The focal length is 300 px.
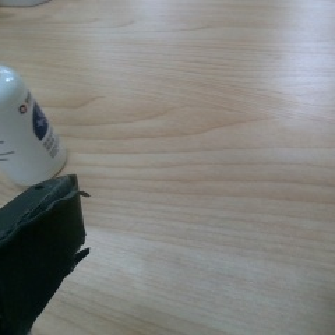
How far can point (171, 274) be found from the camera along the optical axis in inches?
4.78

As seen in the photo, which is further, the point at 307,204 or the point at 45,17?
the point at 45,17

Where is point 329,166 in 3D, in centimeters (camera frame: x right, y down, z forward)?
(8.0, 0.0, 13.9)

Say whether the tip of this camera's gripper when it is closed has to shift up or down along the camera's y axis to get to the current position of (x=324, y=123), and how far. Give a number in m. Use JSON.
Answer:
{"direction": "up", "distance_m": 0.033}

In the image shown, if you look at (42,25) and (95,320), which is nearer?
(95,320)

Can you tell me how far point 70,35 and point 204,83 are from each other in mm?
132

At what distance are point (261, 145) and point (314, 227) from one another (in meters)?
0.051

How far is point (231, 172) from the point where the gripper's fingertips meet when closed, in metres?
0.038

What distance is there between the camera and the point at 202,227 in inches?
5.19

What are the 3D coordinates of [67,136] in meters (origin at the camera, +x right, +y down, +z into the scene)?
(-0.056, -0.018, 0.182)

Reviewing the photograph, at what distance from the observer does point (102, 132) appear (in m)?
0.180

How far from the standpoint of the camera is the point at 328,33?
21.0 centimetres

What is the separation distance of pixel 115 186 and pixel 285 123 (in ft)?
0.319

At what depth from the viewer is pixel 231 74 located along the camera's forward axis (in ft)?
0.642

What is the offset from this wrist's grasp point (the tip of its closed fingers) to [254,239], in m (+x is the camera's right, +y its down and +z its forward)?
(0.014, 0.022, 0.014)

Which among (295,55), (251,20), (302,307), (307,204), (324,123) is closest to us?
(302,307)

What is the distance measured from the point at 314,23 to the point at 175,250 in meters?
0.207

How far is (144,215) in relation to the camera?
5.52 inches

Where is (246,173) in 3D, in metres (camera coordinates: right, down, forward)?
(0.039, 0.003, 0.145)

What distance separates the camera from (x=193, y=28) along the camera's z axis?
239mm

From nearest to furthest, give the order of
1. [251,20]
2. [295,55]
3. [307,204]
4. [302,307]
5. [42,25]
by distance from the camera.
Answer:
1. [302,307]
2. [307,204]
3. [295,55]
4. [251,20]
5. [42,25]

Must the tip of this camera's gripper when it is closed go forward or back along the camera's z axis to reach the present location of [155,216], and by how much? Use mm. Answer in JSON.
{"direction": "forward", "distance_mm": 29}

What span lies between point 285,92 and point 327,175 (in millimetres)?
64

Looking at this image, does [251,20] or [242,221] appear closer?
[242,221]

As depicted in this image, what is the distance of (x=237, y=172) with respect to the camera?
14.7cm

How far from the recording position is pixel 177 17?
0.836 ft
